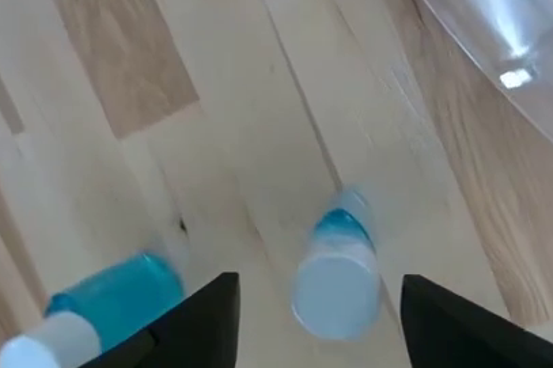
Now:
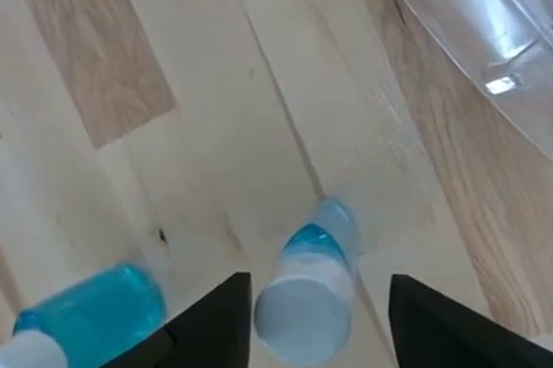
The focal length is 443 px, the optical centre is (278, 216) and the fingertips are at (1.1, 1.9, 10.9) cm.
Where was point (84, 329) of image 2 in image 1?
[113, 311]
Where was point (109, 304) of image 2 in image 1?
[134, 290]
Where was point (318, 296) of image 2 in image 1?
[348, 272]
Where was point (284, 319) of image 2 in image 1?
[316, 295]
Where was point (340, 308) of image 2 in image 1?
[369, 284]
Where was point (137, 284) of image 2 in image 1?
[158, 272]
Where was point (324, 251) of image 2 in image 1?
[350, 233]
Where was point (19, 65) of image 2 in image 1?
[43, 59]
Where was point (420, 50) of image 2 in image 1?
[436, 46]
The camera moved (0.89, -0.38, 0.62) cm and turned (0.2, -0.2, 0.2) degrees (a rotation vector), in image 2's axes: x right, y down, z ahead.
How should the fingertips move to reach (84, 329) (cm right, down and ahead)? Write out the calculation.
Same point in image 1: (113, 311)
Lens distortion: small
Without the rotation = (113, 311) rotated by (-0.2, 0.2, -0.2) degrees = (115, 313)
Shift in x = 115 - 84 = 31 px
Pixels from centre = 115 - 278 = -163 px
Depth = (focal length * move right - pixels from centre * move ahead) / shift = (443 * 0.89 - (-163) * 0.62) / 31 = (394.27 - (-101.06)) / 31 = 495.33 / 31 = 16.0 cm
Right of the camera = (x - centre x) * depth / focal length = (84 - 278) * 16.0 / 443 = -7.0 cm
Down from the camera = (y - centre y) * depth / focal length = (329 - 216) * 16.0 / 443 = 4.1 cm
From the fingertips = (right, down, depth) - fingertips = (-7.0, 4.1, 16.0) - (1.1, 1.9, 10.9) = (-8.1, 2.2, 5.1) cm
Between the fingers? no
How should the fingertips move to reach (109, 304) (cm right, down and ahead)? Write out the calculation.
Same point in image 1: (134, 290)
Lens distortion: small
Without the rotation = (134, 290) rotated by (-0.2, 0.2, -0.2) degrees = (136, 292)
Shift in x = 136 - 109 = 27 px
Pixels from centre = 136 - 278 = -142 px
Depth = (focal length * move right - pixels from centre * move ahead) / shift = (443 * 0.89 - (-142) * 0.62) / 27 = (394.27 - (-88.04)) / 27 = 482.31 / 27 = 17.9 cm
Right of the camera = (x - centre x) * depth / focal length = (109 - 278) * 17.9 / 443 = -6.8 cm
Down from the camera = (y - centre y) * depth / focal length = (304 - 216) * 17.9 / 443 = 3.6 cm
From the fingertips = (right, down, depth) - fingertips = (-6.8, 3.6, 17.9) - (1.1, 1.9, 10.9) = (-7.9, 1.7, 7.0) cm
Between the fingers? no
